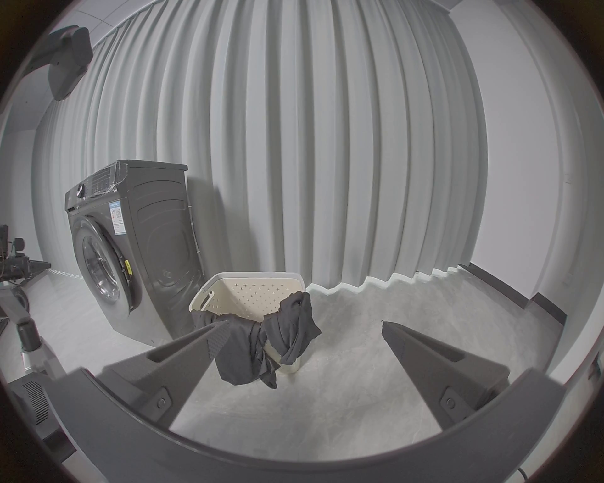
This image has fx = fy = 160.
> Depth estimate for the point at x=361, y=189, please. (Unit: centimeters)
The depth of the point at x=361, y=189 is 89.7 centimeters.
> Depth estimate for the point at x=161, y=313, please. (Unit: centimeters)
The depth of the point at x=161, y=313 is 48.0 centimeters.
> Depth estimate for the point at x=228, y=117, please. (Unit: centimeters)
The depth of the point at x=228, y=117 is 70.8 centimeters.
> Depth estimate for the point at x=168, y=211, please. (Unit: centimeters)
The depth of the point at x=168, y=211 is 56.8 centimeters.
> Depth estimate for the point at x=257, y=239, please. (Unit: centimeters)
The depth of the point at x=257, y=239 is 98.6 centimeters.
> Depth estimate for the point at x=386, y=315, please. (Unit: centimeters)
The depth of the point at x=386, y=315 is 82.6 centimeters.
